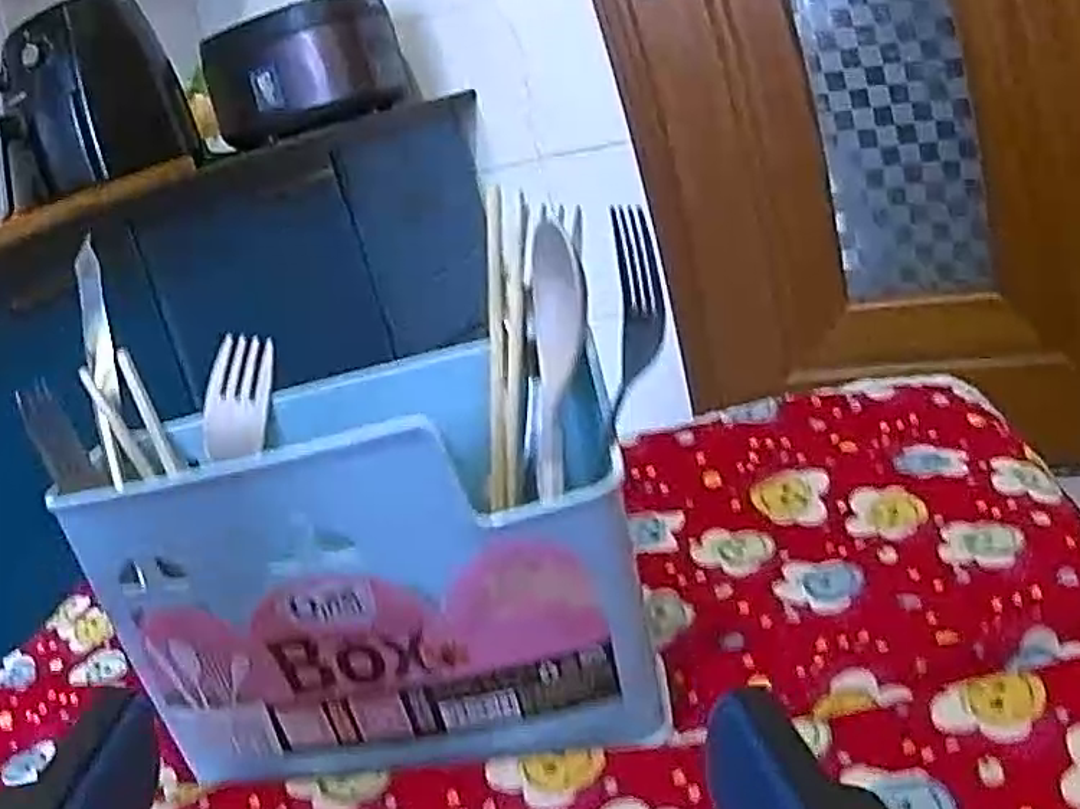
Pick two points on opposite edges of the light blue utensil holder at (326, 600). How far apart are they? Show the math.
Real size ≈ 14.1 cm
Edge pixels: (314, 383), (390, 767)
Size in pixels = sqrt((390 - 314)^2 + (767 - 383)^2) = 391 px
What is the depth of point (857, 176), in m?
1.183
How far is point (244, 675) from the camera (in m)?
0.296
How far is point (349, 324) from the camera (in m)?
1.174
